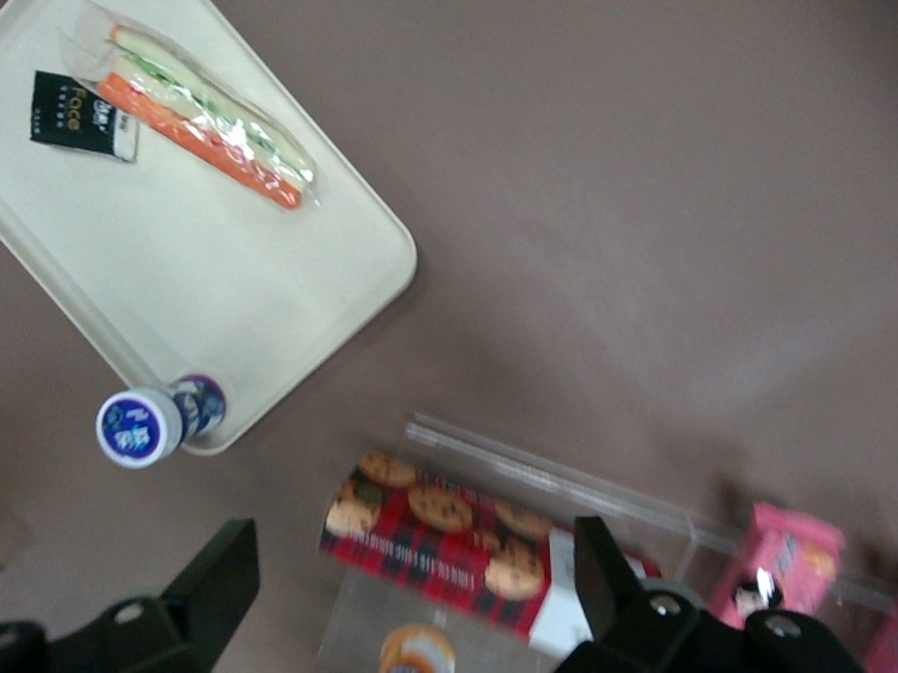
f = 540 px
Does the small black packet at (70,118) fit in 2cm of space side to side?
nope
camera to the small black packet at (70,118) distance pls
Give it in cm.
around 41.5cm
